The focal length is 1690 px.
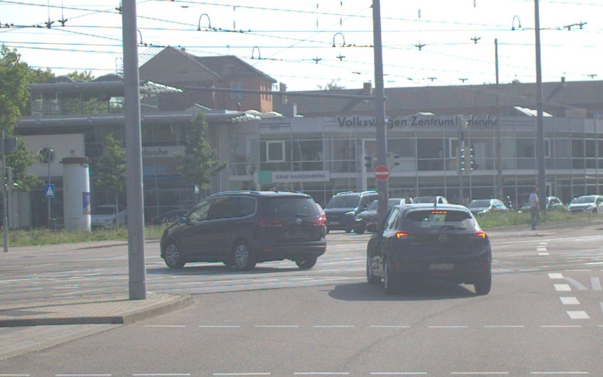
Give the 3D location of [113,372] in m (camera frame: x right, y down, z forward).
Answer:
(-1.68, 1.64, 15.14)

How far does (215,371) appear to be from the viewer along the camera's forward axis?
15.2 meters

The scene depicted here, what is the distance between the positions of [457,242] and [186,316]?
582 cm

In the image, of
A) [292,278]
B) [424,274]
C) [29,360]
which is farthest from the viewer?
[292,278]

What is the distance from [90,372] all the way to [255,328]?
553 cm

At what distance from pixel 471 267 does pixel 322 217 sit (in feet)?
33.5

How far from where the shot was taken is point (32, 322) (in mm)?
20812

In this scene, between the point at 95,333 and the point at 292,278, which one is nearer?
the point at 95,333

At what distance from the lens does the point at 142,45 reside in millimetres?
24202

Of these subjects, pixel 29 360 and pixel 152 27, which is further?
pixel 152 27

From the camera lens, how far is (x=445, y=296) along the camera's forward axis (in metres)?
26.4

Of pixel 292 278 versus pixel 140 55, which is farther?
pixel 292 278

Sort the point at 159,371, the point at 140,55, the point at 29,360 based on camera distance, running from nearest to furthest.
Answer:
1. the point at 159,371
2. the point at 29,360
3. the point at 140,55

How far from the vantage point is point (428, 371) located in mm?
15193

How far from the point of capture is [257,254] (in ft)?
120

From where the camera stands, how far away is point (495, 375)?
14.8 metres

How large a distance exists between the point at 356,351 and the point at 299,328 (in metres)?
3.38

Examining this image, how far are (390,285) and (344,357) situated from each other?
12.4m

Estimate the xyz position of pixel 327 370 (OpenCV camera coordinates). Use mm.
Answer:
(237, 1629, 15175)

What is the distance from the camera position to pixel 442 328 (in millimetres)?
20524

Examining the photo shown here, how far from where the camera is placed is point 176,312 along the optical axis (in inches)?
888

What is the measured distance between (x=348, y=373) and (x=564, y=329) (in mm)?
6139

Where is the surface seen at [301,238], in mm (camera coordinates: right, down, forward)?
(-7, 1064, 35948)
